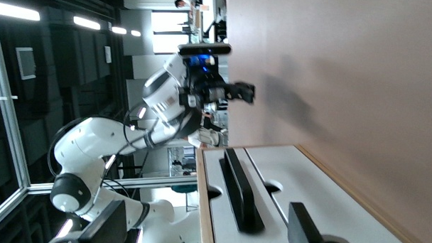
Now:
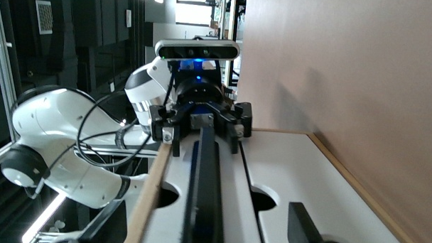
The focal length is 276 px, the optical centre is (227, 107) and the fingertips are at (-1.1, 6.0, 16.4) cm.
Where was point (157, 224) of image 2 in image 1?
[215, 206]
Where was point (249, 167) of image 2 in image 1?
[259, 171]
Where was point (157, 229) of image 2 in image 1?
[216, 209]
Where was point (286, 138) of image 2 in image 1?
[280, 150]
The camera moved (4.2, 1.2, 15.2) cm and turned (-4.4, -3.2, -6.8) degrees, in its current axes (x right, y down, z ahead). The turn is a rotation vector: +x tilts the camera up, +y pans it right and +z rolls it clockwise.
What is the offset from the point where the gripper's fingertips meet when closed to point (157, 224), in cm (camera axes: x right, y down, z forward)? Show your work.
In image 1: (215, 206)
Lens distortion: small
Corrected for the turn = (215, 206) rotated by (4.4, 3.2, 6.8) degrees = (220, 181)
Parallax in x = 220 - 157 = 63 px
Pixels from centre = 220 - 227 = -7 px
Depth = (focal length * move right - pixels from centre * move ahead) / parallax = (276 * 4.2 - (-7) * 15.2) / 63 = (1159.2 - (-106.4)) / 63 = 1265.6 / 63 = 20.1 cm
Right of the camera ≈ -5.2 cm
Down from the camera ≈ 8.7 cm
From the fingertips = (right, down, depth) - fingertips = (-5.2, 8.7, 20.1) - (-1.1, 6.0, 16.4) = (-4.1, 2.7, 3.7) cm
Would the fingertips close on that exact spot? no
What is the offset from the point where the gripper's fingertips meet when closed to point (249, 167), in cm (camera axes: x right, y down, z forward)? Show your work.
In image 1: (259, 171)
Lens distortion: small
Corrected for the turn = (259, 171) rotated by (4.4, 3.2, 6.8) degrees = (268, 154)
Parallax in x = 268 - 249 = 19 px
Pixels from centre = 268 - 227 = 41 px
Depth = (focal length * move right - pixels from centre * move ahead) / parallax = (276 * 4.2 - 41 * 15.2) / 19 = (1159.2 - 623.2) / 19 = 536 / 19 = 28.2 cm
Right of the camera = (x - centre x) * depth / focal length = (249 - 227) * 28.2 / 276 = 2.2 cm
Down from the camera = (y - centre y) * depth / focal length = (167 - 107) * 28.2 / 276 = 6.1 cm
From the fingertips = (right, down, depth) - fingertips = (2.2, 6.1, 28.2) - (-1.1, 6.0, 16.4) = (3.3, 0.1, 11.8) cm
Would the fingertips close on that exact spot? no
